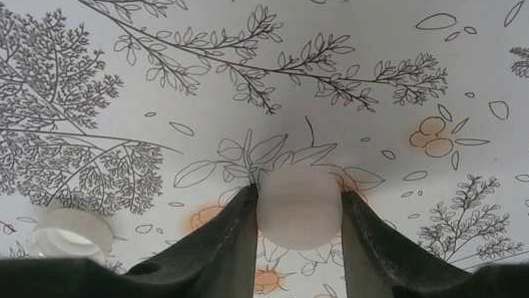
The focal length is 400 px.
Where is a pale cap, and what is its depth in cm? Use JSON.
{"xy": [301, 206], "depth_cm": 14.0}
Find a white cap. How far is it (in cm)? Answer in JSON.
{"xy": [73, 233], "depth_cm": 15.2}
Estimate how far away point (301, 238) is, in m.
0.147
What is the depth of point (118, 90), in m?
0.127
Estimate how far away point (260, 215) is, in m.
0.143
